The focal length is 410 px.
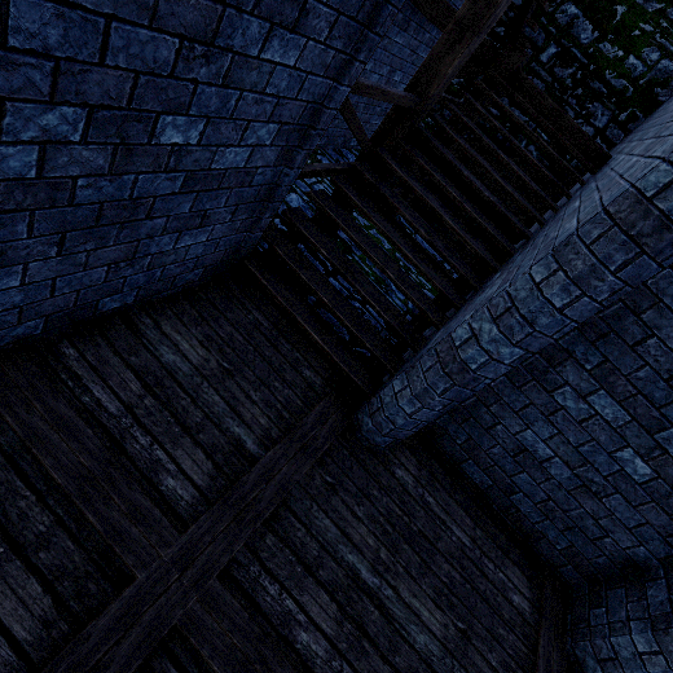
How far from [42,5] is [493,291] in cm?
335

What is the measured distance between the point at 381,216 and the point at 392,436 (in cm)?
264

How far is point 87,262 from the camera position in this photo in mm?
2605

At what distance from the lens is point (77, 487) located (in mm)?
2399

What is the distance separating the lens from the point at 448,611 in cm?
347

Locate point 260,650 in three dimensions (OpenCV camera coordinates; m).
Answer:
(-0.47, 1.93, 2.44)

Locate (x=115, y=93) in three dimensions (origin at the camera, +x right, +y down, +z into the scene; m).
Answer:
(-1.01, -1.10, 1.89)

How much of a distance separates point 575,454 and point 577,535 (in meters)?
0.97

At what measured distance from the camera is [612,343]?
11.6ft

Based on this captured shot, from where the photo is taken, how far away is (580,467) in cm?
404

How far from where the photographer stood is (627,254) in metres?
2.60

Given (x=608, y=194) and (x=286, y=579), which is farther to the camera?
(x=608, y=194)

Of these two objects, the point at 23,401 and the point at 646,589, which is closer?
the point at 23,401

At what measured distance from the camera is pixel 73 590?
2.12m

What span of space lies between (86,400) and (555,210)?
597 cm

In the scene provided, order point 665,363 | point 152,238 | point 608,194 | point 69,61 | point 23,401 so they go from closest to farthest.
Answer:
point 69,61 < point 23,401 < point 152,238 < point 608,194 < point 665,363

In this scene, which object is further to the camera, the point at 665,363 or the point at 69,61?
the point at 665,363

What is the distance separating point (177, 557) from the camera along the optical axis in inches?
98.0

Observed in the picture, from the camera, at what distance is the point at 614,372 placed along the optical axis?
11.9 feet

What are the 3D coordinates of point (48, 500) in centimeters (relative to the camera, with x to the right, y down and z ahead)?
(-168, 96, 230)

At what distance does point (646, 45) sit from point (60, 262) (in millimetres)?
10566

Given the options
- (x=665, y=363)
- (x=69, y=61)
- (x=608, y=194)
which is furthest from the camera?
(x=665, y=363)

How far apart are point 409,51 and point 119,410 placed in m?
8.50
